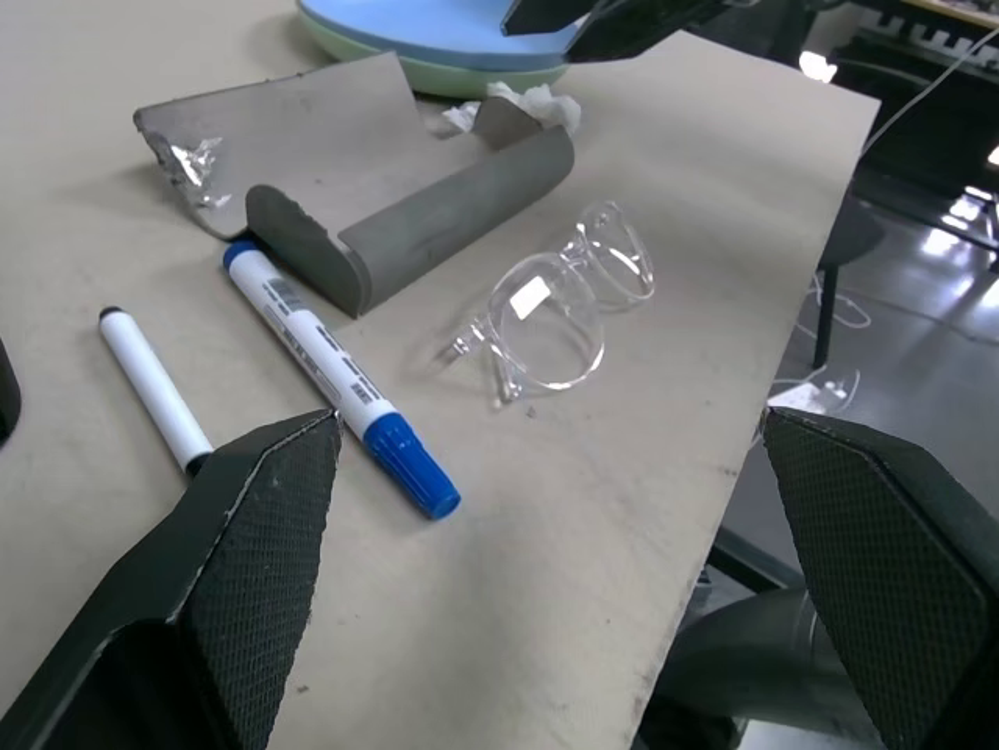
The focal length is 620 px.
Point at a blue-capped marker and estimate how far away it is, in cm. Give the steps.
Pixel: (369, 413)
Edge pixels: (324, 393), (357, 364)
Span in pixels = sqrt((357 - 324)^2 + (393 - 364)^2) = 44 px
Actual span: about 1.0 cm
Distance from the camera = focal length * actual span / span in pixels = 620 * 1.0 / 44 = 14.1 cm
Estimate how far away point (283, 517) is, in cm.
7.7
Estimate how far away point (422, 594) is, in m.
0.120
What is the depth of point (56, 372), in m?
0.143
